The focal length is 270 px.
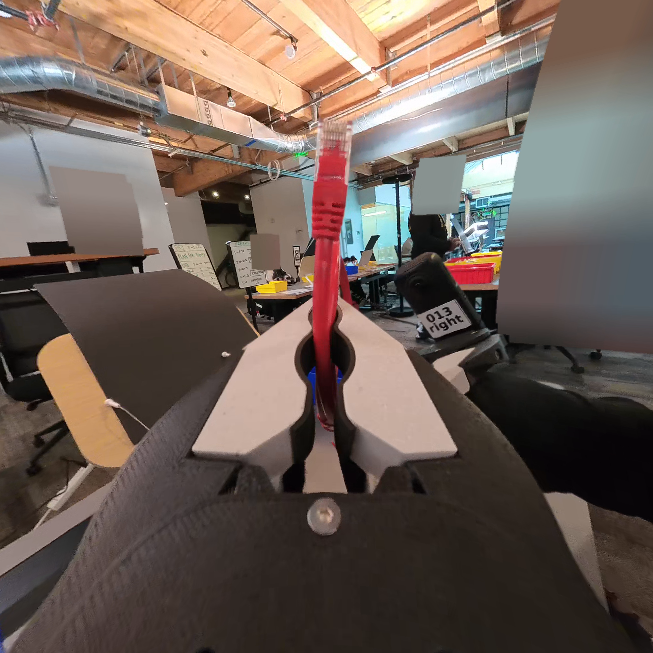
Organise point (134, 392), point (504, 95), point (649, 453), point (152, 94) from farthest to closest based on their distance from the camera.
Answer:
point (504, 95), point (152, 94), point (134, 392), point (649, 453)

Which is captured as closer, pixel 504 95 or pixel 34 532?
pixel 34 532

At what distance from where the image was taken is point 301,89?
4.065 metres

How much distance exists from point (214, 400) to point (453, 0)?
15.275 feet

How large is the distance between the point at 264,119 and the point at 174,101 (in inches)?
86.53

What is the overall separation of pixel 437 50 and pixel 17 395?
5135 millimetres

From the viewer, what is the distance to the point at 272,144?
13.035 feet

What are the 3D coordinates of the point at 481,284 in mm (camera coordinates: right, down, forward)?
(966, -264, 1709)

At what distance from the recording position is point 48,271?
1.356 metres

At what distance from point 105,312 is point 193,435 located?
57.0 centimetres

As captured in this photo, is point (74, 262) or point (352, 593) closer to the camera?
point (352, 593)

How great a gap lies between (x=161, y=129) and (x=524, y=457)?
5.020 m

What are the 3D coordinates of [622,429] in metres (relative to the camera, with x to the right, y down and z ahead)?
(0.271, 0.094, 0.250)

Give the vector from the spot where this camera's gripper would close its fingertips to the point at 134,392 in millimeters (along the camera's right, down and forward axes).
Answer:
(-297, 118, 273)

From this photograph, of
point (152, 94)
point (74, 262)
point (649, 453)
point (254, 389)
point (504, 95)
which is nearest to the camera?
point (254, 389)

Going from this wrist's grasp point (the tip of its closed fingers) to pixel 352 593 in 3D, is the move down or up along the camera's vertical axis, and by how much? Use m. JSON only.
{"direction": "down", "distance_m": 0.055}

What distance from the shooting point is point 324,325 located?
10.1 cm

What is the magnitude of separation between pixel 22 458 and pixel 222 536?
2822mm

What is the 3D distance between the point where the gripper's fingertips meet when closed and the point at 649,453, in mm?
326

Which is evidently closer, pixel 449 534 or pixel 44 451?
pixel 449 534

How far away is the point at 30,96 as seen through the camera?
2.871 meters

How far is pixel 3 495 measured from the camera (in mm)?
1527

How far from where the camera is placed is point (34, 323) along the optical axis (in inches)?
72.35

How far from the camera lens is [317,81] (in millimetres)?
3953

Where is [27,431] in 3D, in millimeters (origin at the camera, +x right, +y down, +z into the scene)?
(-2384, 834, 2184)

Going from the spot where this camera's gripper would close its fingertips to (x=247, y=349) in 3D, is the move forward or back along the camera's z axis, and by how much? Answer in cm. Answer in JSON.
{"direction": "back", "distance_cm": 5.6}

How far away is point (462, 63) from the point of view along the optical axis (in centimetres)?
297.7
